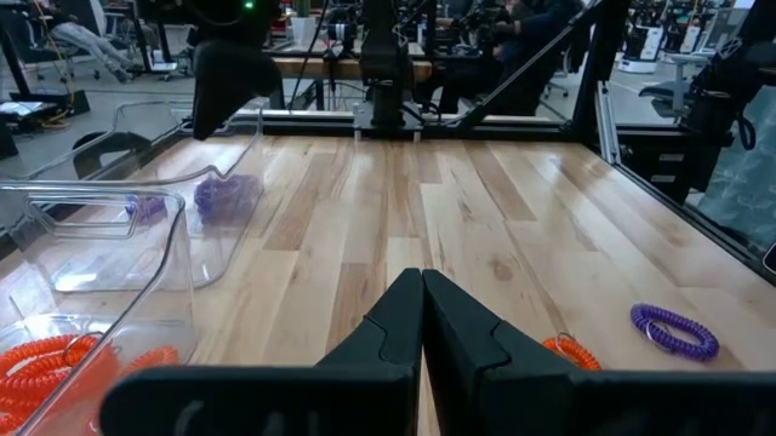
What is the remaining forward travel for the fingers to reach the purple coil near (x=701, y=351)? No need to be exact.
Around 13 cm to go.
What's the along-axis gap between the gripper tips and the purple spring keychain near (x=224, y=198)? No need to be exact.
Roughly 27 cm.
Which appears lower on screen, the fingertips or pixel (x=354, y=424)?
In the 2D image, pixel (x=354, y=424) appears lower than the fingertips.
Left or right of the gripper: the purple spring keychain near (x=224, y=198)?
Going by the photo, left.
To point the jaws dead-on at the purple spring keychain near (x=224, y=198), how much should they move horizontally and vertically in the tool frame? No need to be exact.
The gripper should go 17 cm left and 5 cm down.
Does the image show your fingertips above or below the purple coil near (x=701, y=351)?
The fingertips appear above the purple coil near (x=701, y=351) in the image.
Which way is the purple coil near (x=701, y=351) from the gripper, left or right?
Confirmed: right.
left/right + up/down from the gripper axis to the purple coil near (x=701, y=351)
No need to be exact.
To line the gripper up with the purple coil near (x=701, y=351) in its own frame, it should move 21 cm right and 13 cm down.
